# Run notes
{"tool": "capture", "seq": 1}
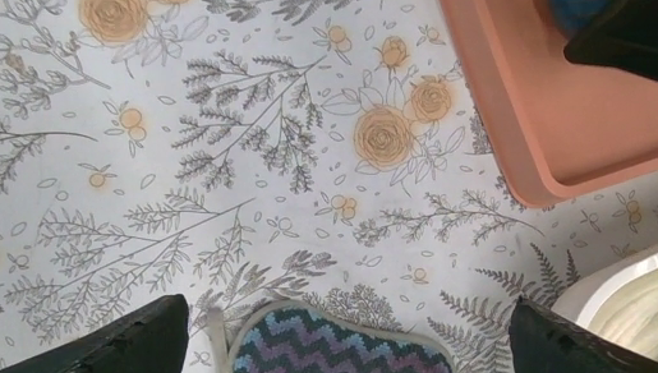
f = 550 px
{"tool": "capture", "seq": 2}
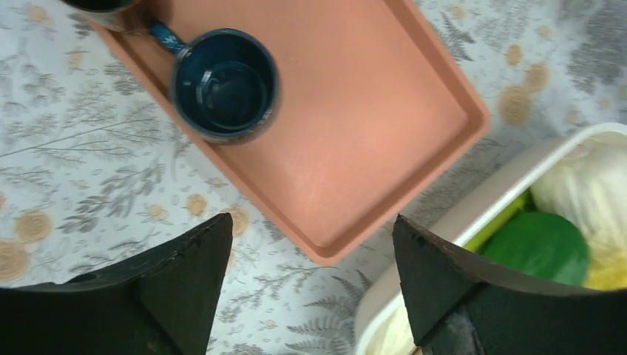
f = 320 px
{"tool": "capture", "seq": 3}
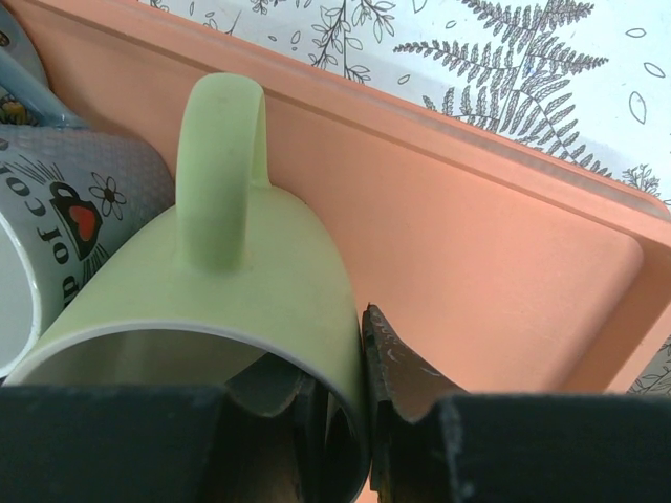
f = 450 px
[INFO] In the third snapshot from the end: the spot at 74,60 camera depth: 34.4 cm
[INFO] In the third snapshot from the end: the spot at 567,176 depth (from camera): 35.9 cm
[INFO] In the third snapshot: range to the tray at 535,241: 17.3 cm
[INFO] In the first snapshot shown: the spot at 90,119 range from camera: 34.2 cm
